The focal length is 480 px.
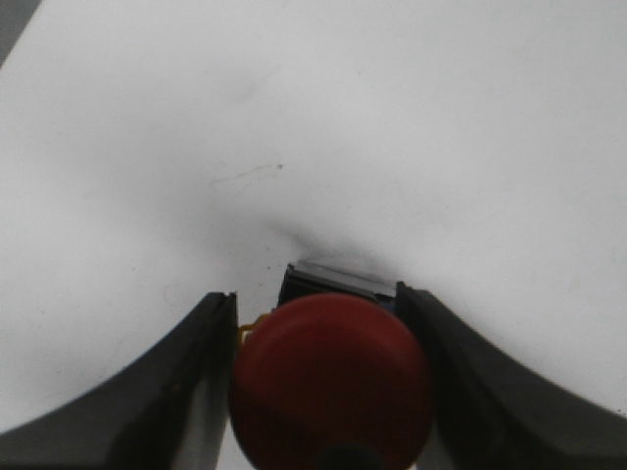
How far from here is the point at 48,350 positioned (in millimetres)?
155

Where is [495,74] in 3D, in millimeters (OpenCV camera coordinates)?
(61, -47, 164)

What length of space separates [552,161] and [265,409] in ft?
0.427

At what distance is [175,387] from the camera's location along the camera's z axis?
76 millimetres

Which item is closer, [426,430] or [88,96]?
[426,430]

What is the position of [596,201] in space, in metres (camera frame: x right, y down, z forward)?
(0.097, -0.005, 0.169)

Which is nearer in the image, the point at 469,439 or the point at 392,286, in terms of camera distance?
the point at 469,439

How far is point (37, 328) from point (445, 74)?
156mm

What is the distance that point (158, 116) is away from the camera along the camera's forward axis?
0.510 feet

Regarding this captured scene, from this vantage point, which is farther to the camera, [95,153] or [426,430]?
[95,153]

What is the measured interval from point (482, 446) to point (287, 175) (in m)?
0.104

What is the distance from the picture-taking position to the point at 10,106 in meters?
0.151

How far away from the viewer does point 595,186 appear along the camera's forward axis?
0.168m

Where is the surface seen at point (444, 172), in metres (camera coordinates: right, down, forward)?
(0.044, -0.014, 0.164)

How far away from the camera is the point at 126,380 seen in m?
0.079

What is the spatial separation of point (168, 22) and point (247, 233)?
7.2 cm

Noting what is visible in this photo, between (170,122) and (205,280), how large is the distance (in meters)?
0.052

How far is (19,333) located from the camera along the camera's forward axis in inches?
6.05

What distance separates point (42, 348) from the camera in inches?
6.08

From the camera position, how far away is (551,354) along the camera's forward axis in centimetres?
16.9

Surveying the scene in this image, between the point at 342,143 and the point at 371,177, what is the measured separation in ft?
0.050
